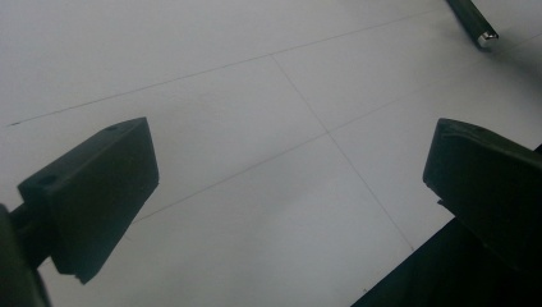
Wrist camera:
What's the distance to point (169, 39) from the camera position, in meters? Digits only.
0.236
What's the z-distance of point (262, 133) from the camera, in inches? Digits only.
8.4
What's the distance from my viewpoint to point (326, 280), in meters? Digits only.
0.172
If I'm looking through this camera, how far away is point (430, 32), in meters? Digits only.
0.337
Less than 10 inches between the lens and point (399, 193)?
yes
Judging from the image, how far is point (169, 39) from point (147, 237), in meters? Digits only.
0.166
